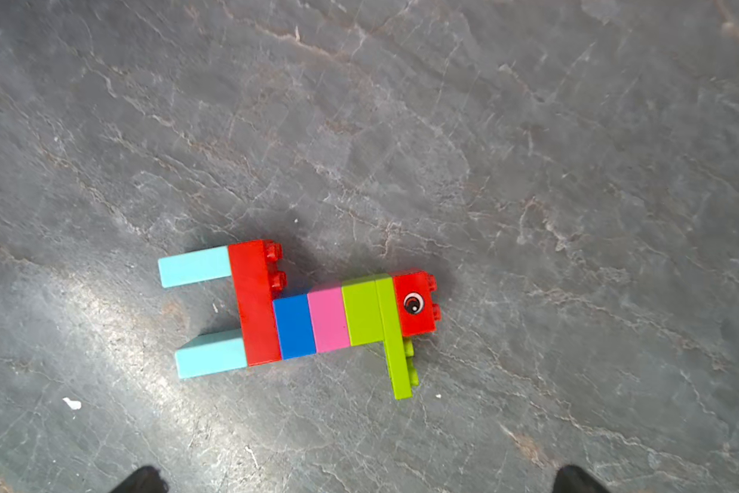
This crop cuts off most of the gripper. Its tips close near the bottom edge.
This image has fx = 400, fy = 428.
Is the arm lined up on the giraffe located at 302,314, give or take 30 millimeters?
1: No
2: Yes
-> 1: No
Would the gripper still be short of the giraffe located at 302,314 after advancing 300 millimeters in the direction it points?
1: No
2: Yes
-> 1: No
